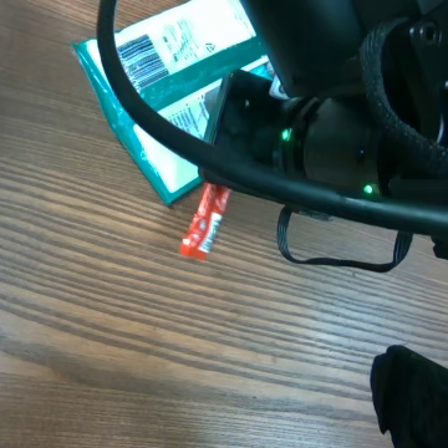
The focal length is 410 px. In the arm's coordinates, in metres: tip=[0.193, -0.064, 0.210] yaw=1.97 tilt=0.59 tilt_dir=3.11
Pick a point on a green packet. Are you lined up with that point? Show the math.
Green packet: pixel (184, 47)
Where the gripper would land: (106, 288)
Gap right in the picture ~ 0.054 m
Gap up in the picture ~ 0.191 m
Picture right, in the arm's axes = (cos(yaw), sin(yaw)) = (cos(1.97), sin(1.97)) = (-0.389, 0.921)
Picture up, in the arm's axes = (-sin(yaw), cos(yaw)) = (-0.921, -0.389)
Move = gap right * picture right + gap up * picture up = 0.054 * (-0.389, 0.921) + 0.191 * (-0.921, -0.389) = (-0.197, -0.025) m
Target = tip + move = (0.193, -0.064) + (-0.197, -0.025) = (-0.004, -0.089) m
Length of the move = sqrt((-0.197)**2 + (-0.025)**2) = 0.199 m
Lined up (within 0.02 m)? 0.199 >= 0.02, so no
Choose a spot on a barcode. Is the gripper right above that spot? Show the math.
Barcode: pixel (141, 60)
Where the gripper would land: (106, 288)
Gap right in the picture ~ 0.020 m
Gap up in the picture ~ 0.175 m
Picture right, in the arm's axes = (cos(yaw), sin(yaw)) = (cos(1.97), sin(1.97)) = (-0.389, 0.921)
Picture up, in the arm's axes = (-sin(yaw), cos(yaw)) = (-0.921, -0.389)
Move = gap right * picture right + gap up * picture up = 0.020 * (-0.389, 0.921) + 0.175 * (-0.921, -0.389) = (-0.169, -0.050) m
Target = tip + move = (0.193, -0.064) + (-0.169, -0.050) = (0.024, -0.114) m
Length of the move = sqrt((-0.169)**2 + (-0.050)**2) = 0.176 m
Lined up (within 0.02 m)? 0.176 >= 0.02, so no
